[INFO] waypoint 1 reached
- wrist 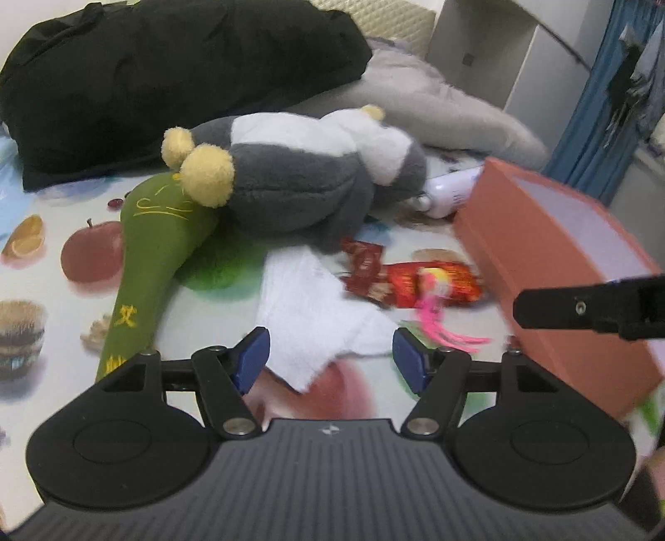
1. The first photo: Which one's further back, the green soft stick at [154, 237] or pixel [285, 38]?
Pixel [285, 38]
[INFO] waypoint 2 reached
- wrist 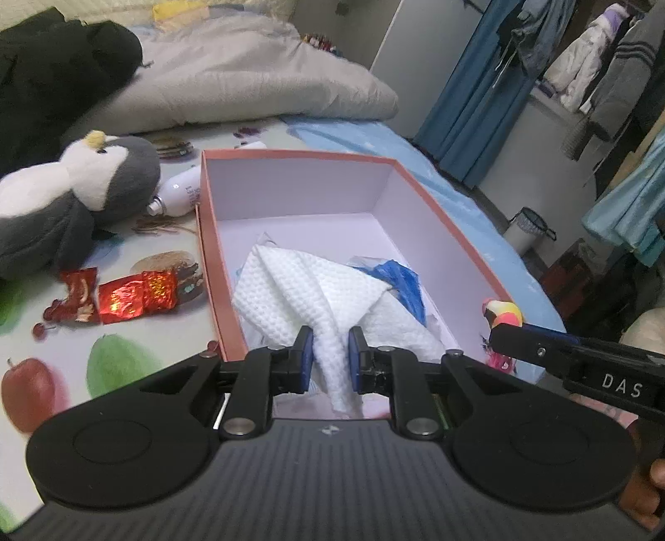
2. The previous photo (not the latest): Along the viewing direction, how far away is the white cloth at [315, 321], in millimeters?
248 mm
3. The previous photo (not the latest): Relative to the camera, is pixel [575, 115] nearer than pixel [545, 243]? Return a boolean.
False
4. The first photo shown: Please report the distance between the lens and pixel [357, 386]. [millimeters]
217 mm
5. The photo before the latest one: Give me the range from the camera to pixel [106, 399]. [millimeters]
58 mm
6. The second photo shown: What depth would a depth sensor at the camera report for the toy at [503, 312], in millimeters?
180 mm
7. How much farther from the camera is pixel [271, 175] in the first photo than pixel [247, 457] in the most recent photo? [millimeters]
188 mm
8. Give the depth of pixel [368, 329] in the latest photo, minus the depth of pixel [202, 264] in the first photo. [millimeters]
-103 mm
